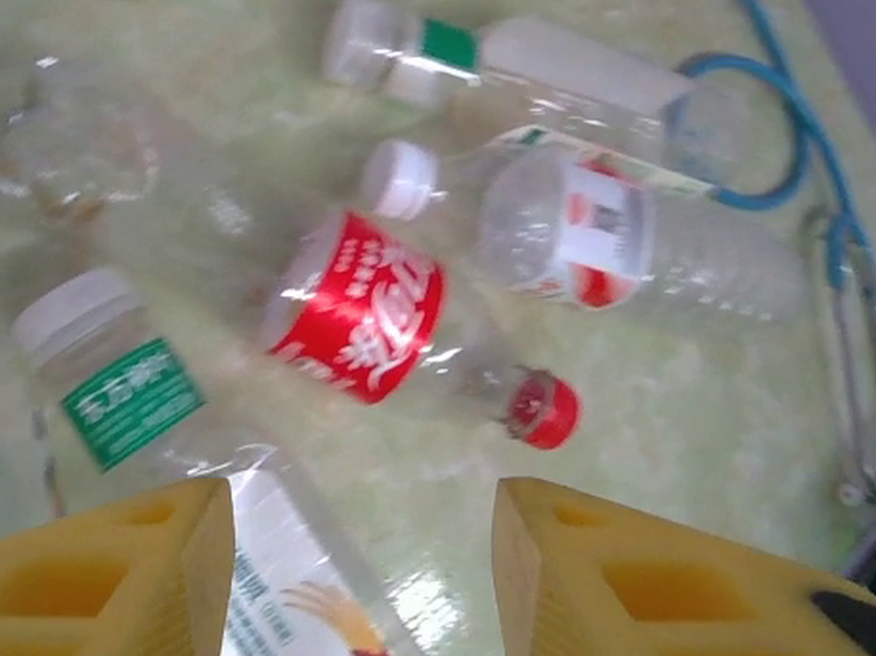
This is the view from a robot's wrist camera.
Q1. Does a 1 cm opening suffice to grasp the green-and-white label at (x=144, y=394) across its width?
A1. nope

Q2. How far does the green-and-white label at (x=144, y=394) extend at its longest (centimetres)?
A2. It's about 3.7 cm long.

